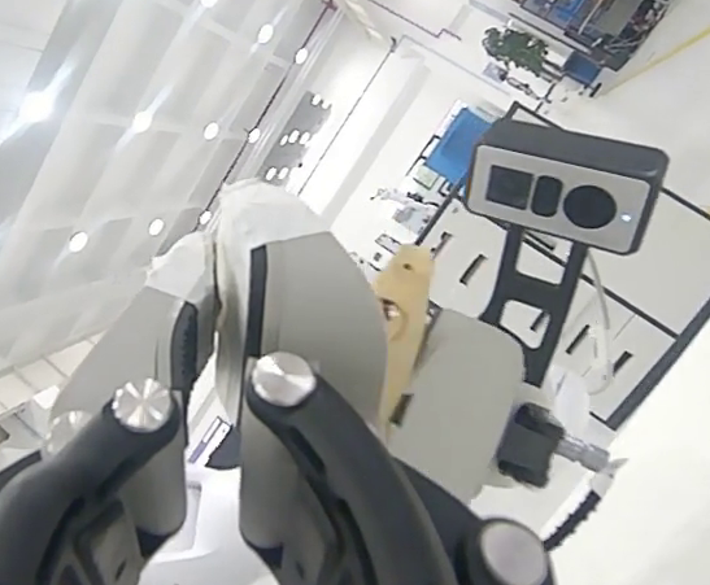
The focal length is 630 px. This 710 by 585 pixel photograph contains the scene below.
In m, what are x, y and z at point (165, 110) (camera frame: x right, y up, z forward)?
(-1.753, 1.783, 5.724)

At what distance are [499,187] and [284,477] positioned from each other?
0.199 m

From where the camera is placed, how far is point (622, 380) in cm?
242.8

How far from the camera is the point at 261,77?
6.775m

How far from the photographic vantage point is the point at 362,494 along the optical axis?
0.077m

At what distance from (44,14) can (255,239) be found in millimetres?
4275

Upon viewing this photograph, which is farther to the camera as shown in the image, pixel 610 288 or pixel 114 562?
pixel 610 288

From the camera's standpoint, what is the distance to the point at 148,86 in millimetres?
5069

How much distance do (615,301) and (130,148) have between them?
438.7 centimetres

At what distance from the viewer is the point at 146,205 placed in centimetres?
622.4

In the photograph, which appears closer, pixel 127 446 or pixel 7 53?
pixel 127 446

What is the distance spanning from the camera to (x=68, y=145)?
465.9 cm

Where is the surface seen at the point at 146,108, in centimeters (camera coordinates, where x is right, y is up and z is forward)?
(-177.6, 165.5, 519.7)

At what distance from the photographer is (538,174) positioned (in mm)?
256

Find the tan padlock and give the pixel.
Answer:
(401, 304)

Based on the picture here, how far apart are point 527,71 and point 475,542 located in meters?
7.127

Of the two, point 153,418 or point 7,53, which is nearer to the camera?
point 153,418

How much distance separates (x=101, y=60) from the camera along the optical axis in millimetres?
4421
